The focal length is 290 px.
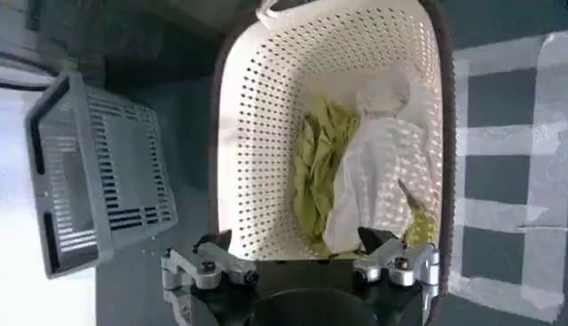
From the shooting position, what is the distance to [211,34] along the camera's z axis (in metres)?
0.452

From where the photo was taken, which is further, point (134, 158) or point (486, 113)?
point (134, 158)

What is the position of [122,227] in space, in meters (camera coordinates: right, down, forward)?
(-0.333, 0.124, 0.599)

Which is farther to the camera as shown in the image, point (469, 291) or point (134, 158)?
point (134, 158)

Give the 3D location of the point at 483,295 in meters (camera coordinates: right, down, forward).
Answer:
(0.300, 0.195, 0.439)

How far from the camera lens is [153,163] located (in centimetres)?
72.2

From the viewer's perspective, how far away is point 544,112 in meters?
0.392

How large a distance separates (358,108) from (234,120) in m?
0.210

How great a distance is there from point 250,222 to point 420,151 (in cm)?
26.6

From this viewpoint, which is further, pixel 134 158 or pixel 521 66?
pixel 134 158

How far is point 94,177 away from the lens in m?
0.571

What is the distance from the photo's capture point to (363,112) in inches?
19.09

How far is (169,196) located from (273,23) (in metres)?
0.526

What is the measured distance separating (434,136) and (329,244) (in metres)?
0.205

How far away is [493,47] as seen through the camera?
42.1 centimetres

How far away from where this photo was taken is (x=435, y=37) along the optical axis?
25.3 cm

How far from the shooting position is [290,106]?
51.1cm

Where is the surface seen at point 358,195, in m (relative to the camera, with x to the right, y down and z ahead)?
(0.101, 0.039, 0.400)

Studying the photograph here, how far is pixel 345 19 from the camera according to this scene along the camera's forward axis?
0.372m

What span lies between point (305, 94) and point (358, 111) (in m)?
0.097

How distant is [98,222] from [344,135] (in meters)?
0.483
